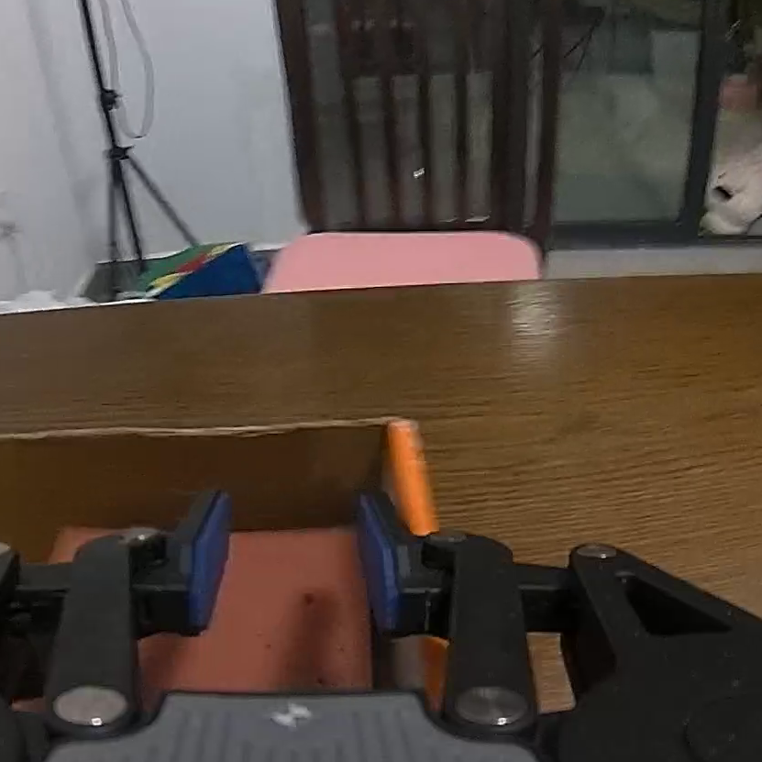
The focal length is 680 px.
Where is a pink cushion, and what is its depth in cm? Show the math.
Position in the image: (453, 257)
Endpoints: (273, 263), (538, 254)
Span in pixels = sqrt((538 - 273)^2 + (263 - 254)^2) = 265 px
Actual span ≈ 36.6 cm
Depth = focal length * actual span / span in pixels = 680 * 36.6 / 265 = 93.9 cm
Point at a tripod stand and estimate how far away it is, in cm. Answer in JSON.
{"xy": [121, 161], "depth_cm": 150.3}
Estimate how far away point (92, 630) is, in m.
0.07
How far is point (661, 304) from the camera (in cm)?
33.5
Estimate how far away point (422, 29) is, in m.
0.94
